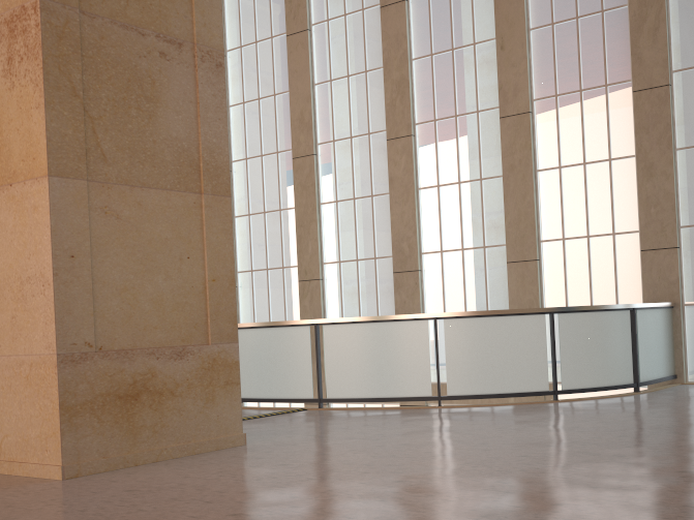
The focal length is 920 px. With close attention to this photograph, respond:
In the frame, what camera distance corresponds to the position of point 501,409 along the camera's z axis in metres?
16.0

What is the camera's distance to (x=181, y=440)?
11.9 meters

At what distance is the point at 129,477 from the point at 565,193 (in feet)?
46.0

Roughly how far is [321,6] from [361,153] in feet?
14.5

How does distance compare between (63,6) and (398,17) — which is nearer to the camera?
(63,6)

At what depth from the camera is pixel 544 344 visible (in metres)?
17.1

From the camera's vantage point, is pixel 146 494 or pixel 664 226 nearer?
pixel 146 494

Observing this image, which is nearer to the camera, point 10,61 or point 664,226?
point 10,61

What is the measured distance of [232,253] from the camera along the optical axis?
1298 centimetres

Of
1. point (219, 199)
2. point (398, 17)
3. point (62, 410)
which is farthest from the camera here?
point (398, 17)

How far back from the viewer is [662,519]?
6.99m

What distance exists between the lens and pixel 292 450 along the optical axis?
39.4ft

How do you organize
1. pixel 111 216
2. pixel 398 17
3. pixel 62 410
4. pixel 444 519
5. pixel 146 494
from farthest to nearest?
pixel 398 17 > pixel 111 216 > pixel 62 410 > pixel 146 494 > pixel 444 519

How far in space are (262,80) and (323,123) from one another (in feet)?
9.00

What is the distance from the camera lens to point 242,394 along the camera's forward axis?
62.1 ft

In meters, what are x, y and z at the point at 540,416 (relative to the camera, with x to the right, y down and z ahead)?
(3.13, 2.53, 14.69)

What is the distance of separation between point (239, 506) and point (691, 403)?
9.92m

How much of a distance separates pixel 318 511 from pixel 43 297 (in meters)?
4.63

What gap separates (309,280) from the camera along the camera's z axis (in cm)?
2583

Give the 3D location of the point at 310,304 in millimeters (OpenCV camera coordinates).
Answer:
(-1022, 1261, 25793)

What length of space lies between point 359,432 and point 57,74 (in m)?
6.55

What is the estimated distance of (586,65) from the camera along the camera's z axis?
2127 centimetres

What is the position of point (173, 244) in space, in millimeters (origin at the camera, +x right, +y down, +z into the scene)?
(-2299, -201, 12142)
